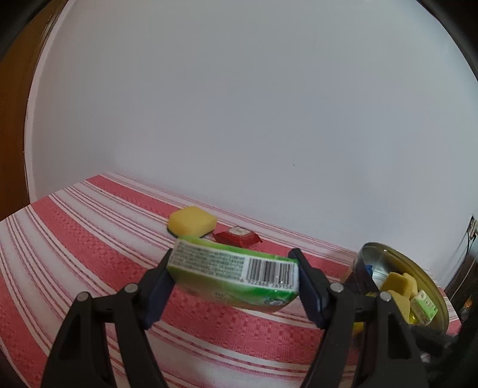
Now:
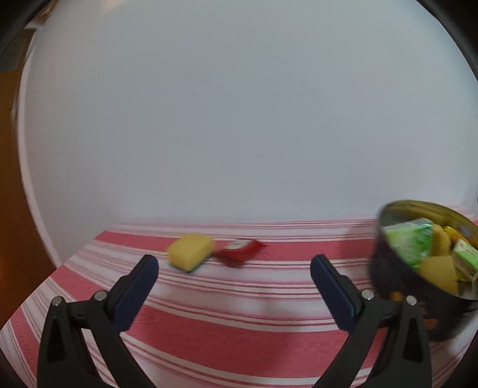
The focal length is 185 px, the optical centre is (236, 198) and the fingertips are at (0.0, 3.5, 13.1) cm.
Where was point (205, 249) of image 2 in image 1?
[207, 227]
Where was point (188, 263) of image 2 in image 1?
[187, 235]
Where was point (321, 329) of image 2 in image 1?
[300, 325]
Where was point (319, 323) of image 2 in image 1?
[298, 320]
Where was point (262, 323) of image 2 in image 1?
[251, 309]
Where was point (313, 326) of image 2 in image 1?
[294, 321]
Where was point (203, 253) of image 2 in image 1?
[204, 231]
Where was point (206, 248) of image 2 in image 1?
[208, 226]
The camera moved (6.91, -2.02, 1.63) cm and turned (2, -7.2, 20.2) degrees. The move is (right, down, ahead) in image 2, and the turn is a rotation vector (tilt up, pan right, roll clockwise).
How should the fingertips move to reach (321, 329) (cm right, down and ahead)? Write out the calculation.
Match in image 1: (300, 325)
Lens distortion: too large to triangulate
Depth ≈ 16.9 cm
Right of the camera ≈ 10.6 cm
Down from the camera ≈ 16.3 cm
Offset = (right, down, depth) - fingertips = (10.6, 16.3, 16.9) - (0.0, 3.5, 13.1) = (10.6, 12.8, 3.8) cm
Between the fingers? no
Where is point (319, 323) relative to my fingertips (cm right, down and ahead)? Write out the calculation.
Match in image 1: (298, 320)
Lens distortion: too large to triangulate
Depth ≈ 17.8 cm
Right of the camera ≈ 10.6 cm
Down from the camera ≈ 16.0 cm
Offset = (right, down, depth) - fingertips = (10.6, 16.0, 17.8) - (0.0, 3.5, 13.1) = (10.6, 12.5, 4.7) cm
Between the fingers? no
